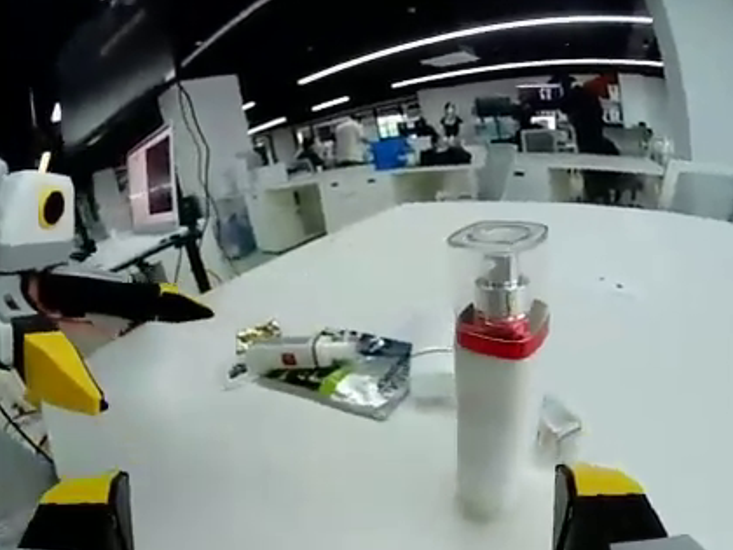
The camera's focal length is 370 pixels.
Along the camera's viewing axis, the spot at <330, 271> is 69.2 cm out.
In camera coordinates, the spot at <576, 255> has a depth of 56.3 cm.
Going straight from the spot at <576, 255> to the spot at <281, 346> covers 50.2 cm.
Seen from the camera, the spot at <466, 9> lies further off than the spot at <506, 152> by about 153.1 cm.
The spot at <297, 507> has a depth from the camera of 21.1 cm.
As the crow flies, the spot at <466, 9> to the spot at <506, 152> is 297.9 cm.
